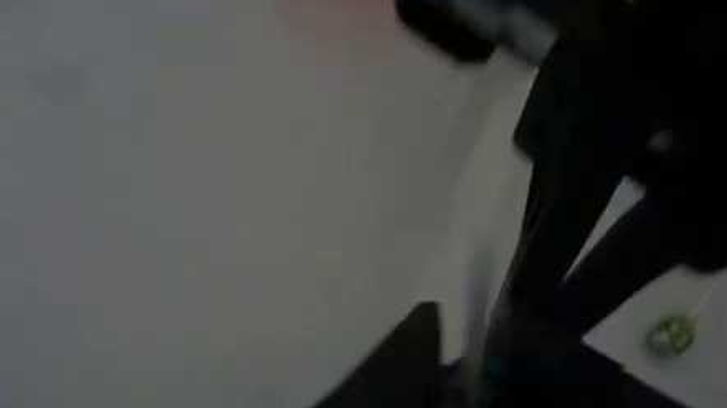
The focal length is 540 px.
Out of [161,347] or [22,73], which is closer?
[161,347]

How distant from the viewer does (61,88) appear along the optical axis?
1.208 feet

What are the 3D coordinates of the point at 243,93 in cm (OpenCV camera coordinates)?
(-8.6, -8.1, 41.1)

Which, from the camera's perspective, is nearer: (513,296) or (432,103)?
(513,296)

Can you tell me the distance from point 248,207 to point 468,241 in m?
0.156

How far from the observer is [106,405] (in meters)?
0.267

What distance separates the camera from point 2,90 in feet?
1.168

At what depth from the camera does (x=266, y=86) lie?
42.2 centimetres

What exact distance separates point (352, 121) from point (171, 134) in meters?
0.131

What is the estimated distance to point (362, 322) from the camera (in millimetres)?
328

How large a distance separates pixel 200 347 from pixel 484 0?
0.232m

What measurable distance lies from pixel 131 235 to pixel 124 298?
0.131ft

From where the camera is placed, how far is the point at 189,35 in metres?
0.429

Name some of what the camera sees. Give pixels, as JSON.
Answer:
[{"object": "pale stick", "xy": [478, 317]}]

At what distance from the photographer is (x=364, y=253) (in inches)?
14.12

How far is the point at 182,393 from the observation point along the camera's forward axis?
0.279 m

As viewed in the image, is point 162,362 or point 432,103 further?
point 432,103

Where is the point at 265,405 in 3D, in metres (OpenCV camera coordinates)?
(-0.052, 0.107, 0.285)
